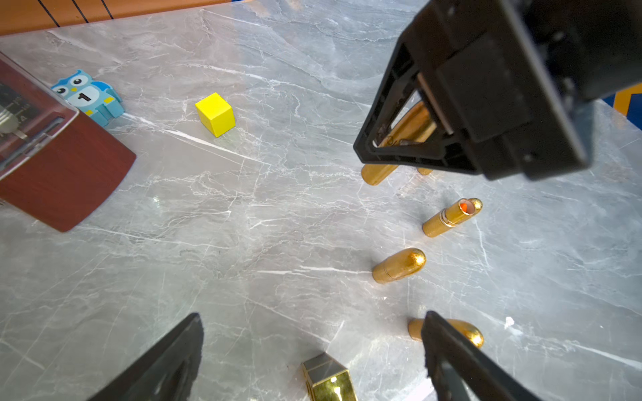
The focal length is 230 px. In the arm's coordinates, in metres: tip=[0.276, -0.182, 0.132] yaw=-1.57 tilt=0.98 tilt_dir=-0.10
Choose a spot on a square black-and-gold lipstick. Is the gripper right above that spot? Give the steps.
Square black-and-gold lipstick: at (328, 378)
Going straight down, the gripper lands at: (295, 325)
Gap right in the picture ≈ 0.017 m
Gap up in the picture ≈ -0.027 m
Picture right, in the arm's axes = (cos(yaw), sin(yaw)) = (cos(-1.57), sin(-1.57)) = (0.001, -1.000)
Picture up, in the arm's axes = (-sin(yaw), cos(yaw)) = (1.000, 0.001)
Move = gap right × picture right + gap up × picture up = 0.017 × (0.001, -1.000) + (-0.027) × (1.000, 0.001) = (-0.027, -0.017) m
Goal = tip + move = (0.276, -0.182) + (-0.027, -0.017) = (0.249, -0.199) m
Distance to move = √((-0.027)² + (-0.017)²) = 0.032 m
Lined up (within 0.02 m)? 0.032 ≥ 0.02, so no
